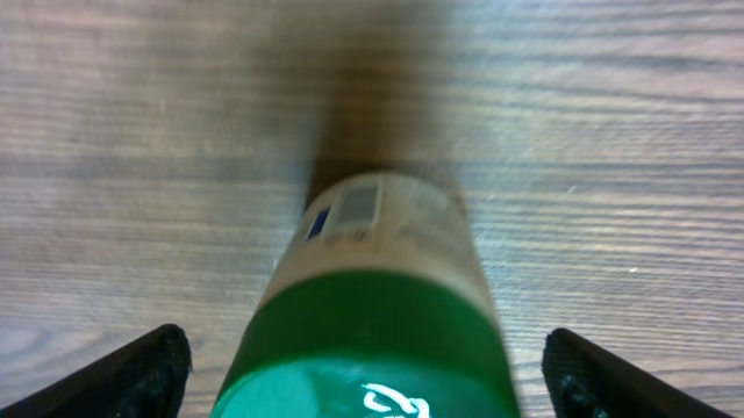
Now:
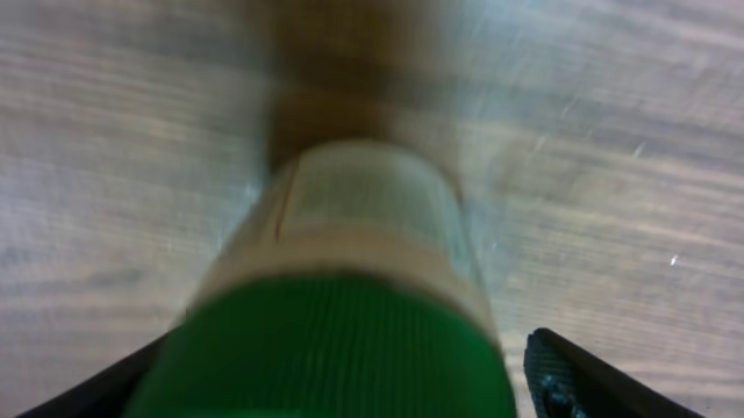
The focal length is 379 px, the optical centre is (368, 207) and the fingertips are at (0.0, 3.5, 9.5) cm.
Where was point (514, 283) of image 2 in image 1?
[502, 309]
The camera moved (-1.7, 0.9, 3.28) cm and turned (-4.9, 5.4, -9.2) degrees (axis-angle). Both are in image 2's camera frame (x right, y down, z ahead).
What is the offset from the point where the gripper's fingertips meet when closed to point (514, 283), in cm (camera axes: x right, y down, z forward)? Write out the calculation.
In image 1: (502, 309)
Lens distortion: small
With the camera's turn undone = (502, 309) rotated by (4.9, -5.4, 9.2) degrees = (446, 289)
Disparity in x = 446 - 514 = -68 px
Pixels from centre = 446 - 368 = 78 px
Depth = (focal length * move right - pixels from centre * move ahead) / disparity = (379 * (-1.7) - 78 * 3.28) / (-68) = (-644.3 - 255.84) / (-68) = -900.14 / (-68) = 13.2 cm
Right of the camera = (x - centre x) * depth / focal length = (514 - 368) * 13.2 / 379 = 5.1 cm
Down from the camera = (y - centre y) * depth / focal length = (283 - 207) * 13.2 / 379 = 2.6 cm
From the fingertips = (right, down, depth) - fingertips = (5.1, 2.6, 13.2) - (0.0, 3.5, 9.5) = (5.1, -0.9, 3.7) cm
Between the fingers? no
